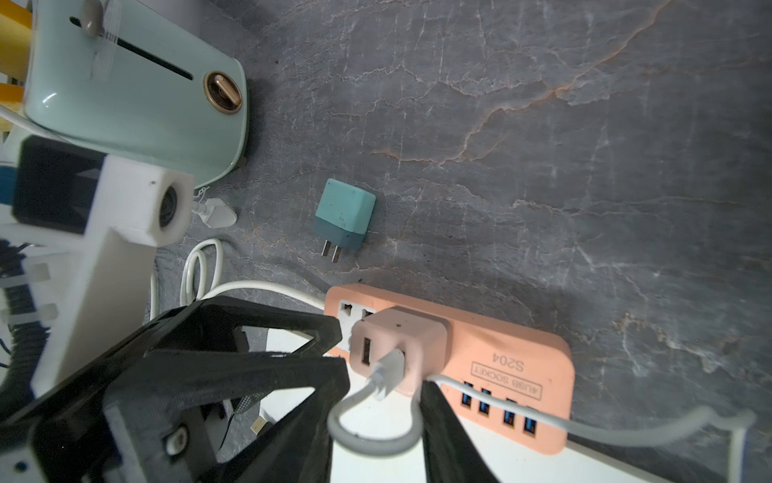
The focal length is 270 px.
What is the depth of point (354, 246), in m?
0.221
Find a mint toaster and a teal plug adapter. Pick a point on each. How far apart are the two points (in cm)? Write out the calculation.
Mint toaster: at (138, 95), depth ≈ 22.9 cm
Teal plug adapter: at (345, 215), depth ≈ 21.1 cm
Gap in the image plane ≈ 20.2 cm
Depth gap = 22.9 - 21.1 = 1.8 cm
Straight-line distance = sqrt(gap in the image plane^2 + depth gap^2) = sqrt(20.2^2 + 1.8^2) = 20.3 cm
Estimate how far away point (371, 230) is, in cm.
22.9
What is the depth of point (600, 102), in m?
0.153
